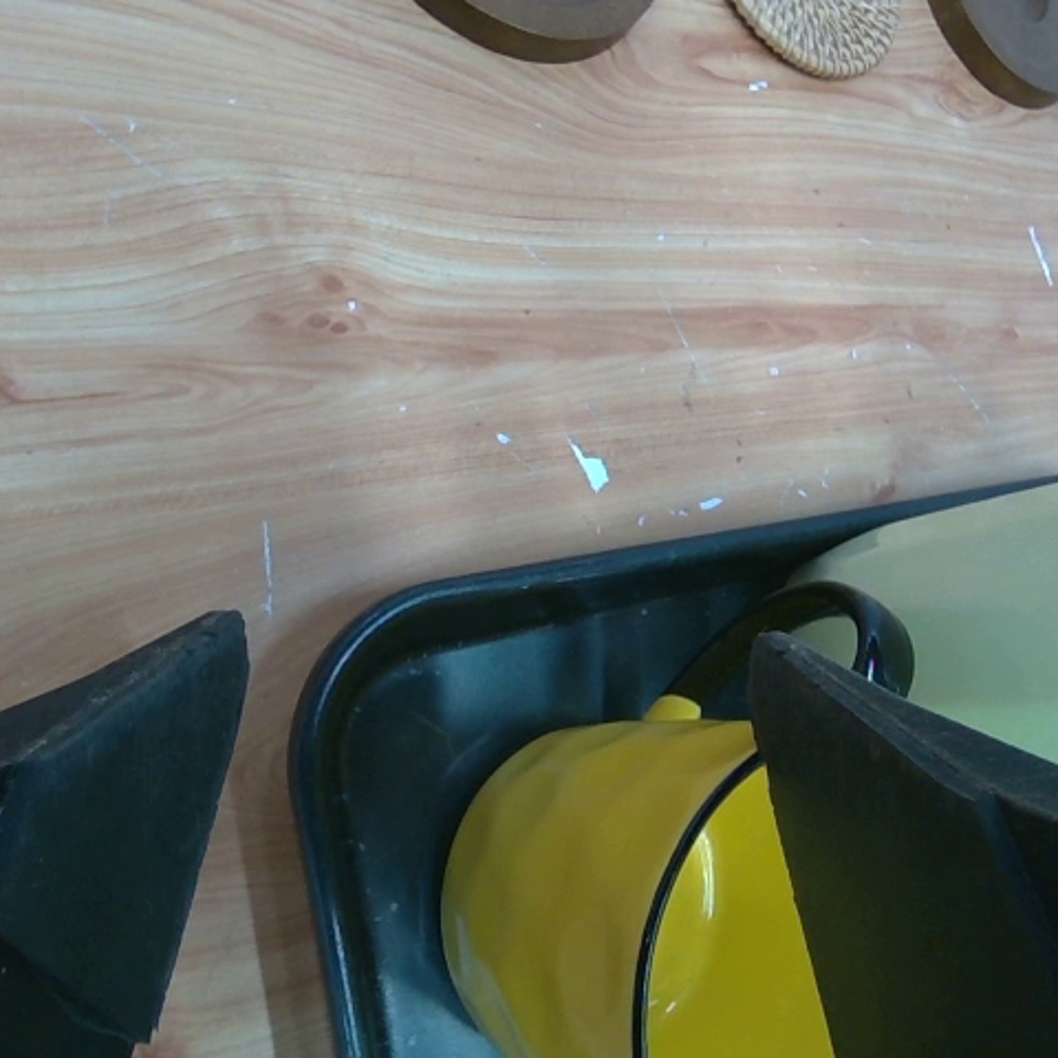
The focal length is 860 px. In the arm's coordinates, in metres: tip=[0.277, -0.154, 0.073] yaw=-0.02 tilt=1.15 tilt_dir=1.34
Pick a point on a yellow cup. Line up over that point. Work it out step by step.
Yellow cup: at (574, 882)
Where the gripper would land: (386, 665)
Offset right in the image: about 0.018 m
Offset up in the image: about -0.041 m
Image right, in the arm's axes = (cos(yaw), sin(yaw)) = (cos(-0.02), sin(-0.02)) = (1.000, -0.020)
Image up, in the arm's axes = (-sin(yaw), cos(yaw)) = (0.020, 1.000)
Move = offset right * image right + offset up * image up = 0.018 * (1.000, -0.020) + (-0.041) * (0.020, 1.000) = (0.017, -0.041) m
Goal = tip + move = (0.277, -0.154) + (0.017, -0.041) = (0.294, -0.195) m
Distance to move = sqrt(0.017^2 + (-0.041)^2) = 0.044 m
Lined up to begin with (within 0.02 m)? 0.044 >= 0.02, so no
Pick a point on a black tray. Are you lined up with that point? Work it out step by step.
Black tray: at (338, 726)
Where the gripper would land: (386, 665)
Offset right in the image: about -0.011 m
Offset up in the image: about -0.014 m
Image right, in the arm's axes = (cos(yaw), sin(yaw)) = (cos(-0.02), sin(-0.02)) = (1.000, -0.020)
Image up, in the arm's axes = (-sin(yaw), cos(yaw)) = (0.020, 1.000)
Move = offset right * image right + offset up * image up = -0.011 * (1.000, -0.020) + (-0.014) * (0.020, 1.000) = (-0.011, -0.014) m
Goal = tip + move = (0.277, -0.154) + (-0.011, -0.014) = (0.266, -0.168) m
Distance to move = sqrt((-0.011)^2 + (-0.014)^2) = 0.018 m
Lined up (within 0.02 m)? 0.018 < 0.02, so yes
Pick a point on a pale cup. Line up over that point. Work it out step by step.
Pale cup: at (1028, 642)
Where the gripper would land: (386, 665)
Offset right in the image: about 0.105 m
Offset up in the image: about 0.005 m
Image right, in the arm's axes = (cos(yaw), sin(yaw)) = (cos(-0.02), sin(-0.02)) = (1.000, -0.020)
Image up, in the arm's axes = (-sin(yaw), cos(yaw)) = (0.020, 1.000)
Move = offset right * image right + offset up * image up = 0.105 * (1.000, -0.020) + 0.005 * (0.020, 1.000) = (0.105, 0.003) m
Goal = tip + move = (0.277, -0.154) + (0.105, 0.003) = (0.382, -0.151) m
Distance to move = sqrt(0.105^2 + 0.003^2) = 0.105 m
Lined up to begin with (within 0.02 m)? 0.105 >= 0.02, so no
